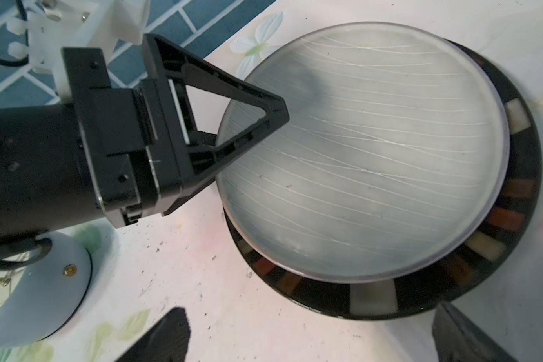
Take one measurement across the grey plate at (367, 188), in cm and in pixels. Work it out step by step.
True size ≈ 19.5 cm
Edges: (329, 281), (405, 26)
Apparent size = √((405 − 329)² + (281 − 26)²) = 266 px
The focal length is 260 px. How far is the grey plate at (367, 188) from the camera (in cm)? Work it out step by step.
Depth = focal length × true size ÷ apparent size = 260 × 19.5 ÷ 266 = 19.1 cm
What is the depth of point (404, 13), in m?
0.288
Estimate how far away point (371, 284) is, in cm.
15.6
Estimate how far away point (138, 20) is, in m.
0.163
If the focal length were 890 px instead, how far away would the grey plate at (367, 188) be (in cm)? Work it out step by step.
Depth = focal length × true size ÷ apparent size = 890 × 19.5 ÷ 266 = 65.2 cm
